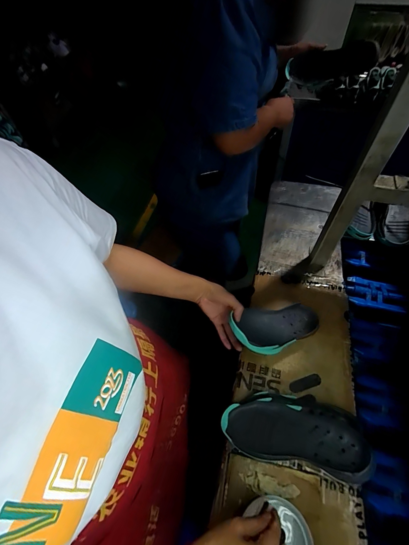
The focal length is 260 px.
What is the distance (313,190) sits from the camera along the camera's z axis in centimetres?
90.8

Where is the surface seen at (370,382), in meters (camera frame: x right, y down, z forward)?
(0.387, 0.253, 0.616)

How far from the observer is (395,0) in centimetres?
109.2

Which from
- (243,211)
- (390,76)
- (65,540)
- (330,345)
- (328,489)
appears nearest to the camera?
(65,540)

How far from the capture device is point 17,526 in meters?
0.183

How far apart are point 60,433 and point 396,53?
200.2 centimetres

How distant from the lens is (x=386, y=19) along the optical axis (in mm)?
1182

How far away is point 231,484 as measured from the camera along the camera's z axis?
19.71 inches

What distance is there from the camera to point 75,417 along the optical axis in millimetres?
225

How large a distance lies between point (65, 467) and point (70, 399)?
0.045 m

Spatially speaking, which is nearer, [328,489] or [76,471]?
[76,471]

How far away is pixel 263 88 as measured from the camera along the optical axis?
603 mm

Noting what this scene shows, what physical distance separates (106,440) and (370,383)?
0.611 metres

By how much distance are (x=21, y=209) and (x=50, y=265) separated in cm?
4.7

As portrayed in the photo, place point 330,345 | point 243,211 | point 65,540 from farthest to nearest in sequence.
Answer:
point 243,211 > point 330,345 > point 65,540

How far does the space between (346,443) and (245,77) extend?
2.354 feet

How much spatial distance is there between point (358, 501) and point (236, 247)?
69.3cm

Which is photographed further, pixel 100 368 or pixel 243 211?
pixel 243 211

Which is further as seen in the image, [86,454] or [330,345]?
[330,345]

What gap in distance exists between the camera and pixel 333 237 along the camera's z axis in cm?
65.5

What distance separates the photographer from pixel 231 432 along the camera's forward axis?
0.510 meters

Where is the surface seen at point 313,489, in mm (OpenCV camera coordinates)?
(195, 382, 489)

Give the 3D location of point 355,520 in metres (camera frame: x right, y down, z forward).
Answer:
(0.258, 0.419, 0.471)
